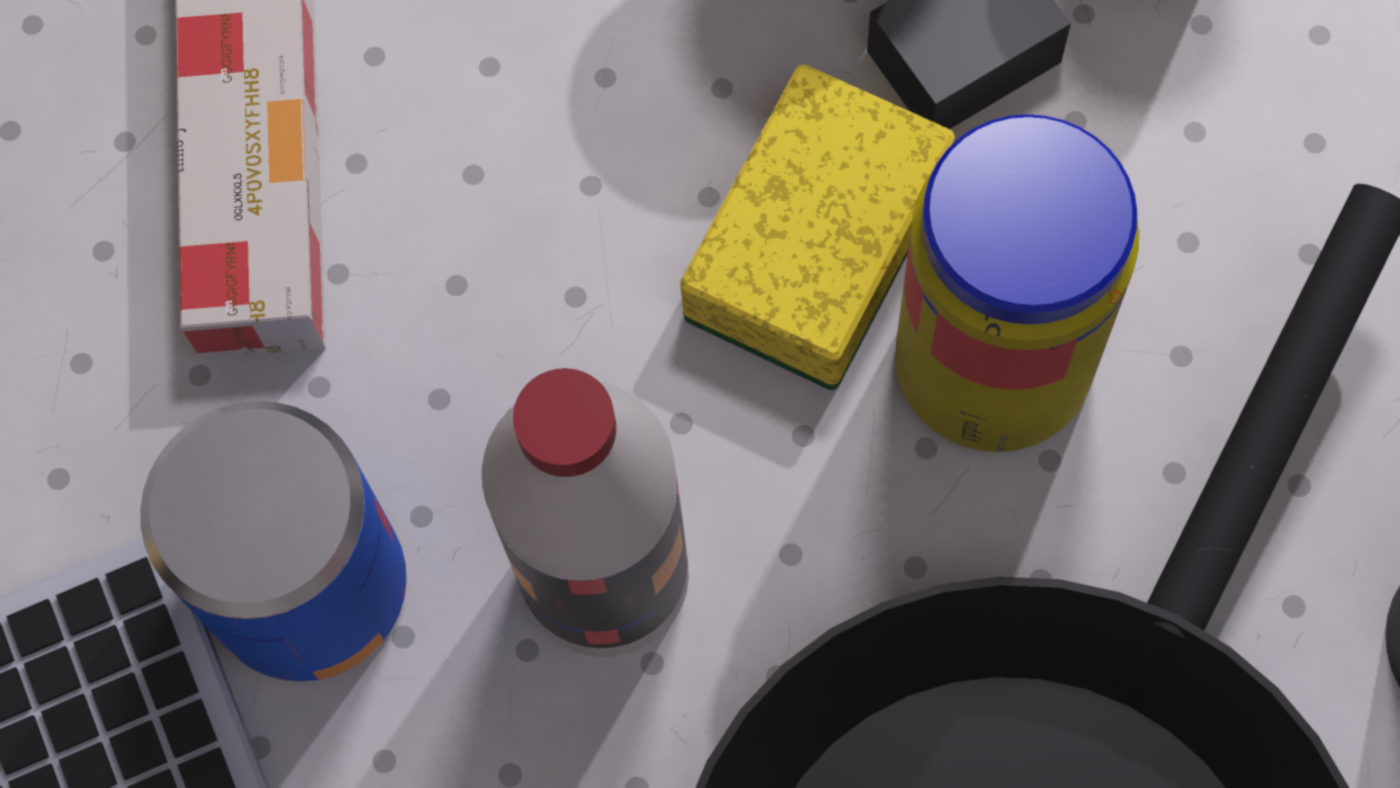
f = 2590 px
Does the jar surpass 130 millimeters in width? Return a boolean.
False

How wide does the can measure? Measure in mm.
71

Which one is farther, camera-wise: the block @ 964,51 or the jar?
block

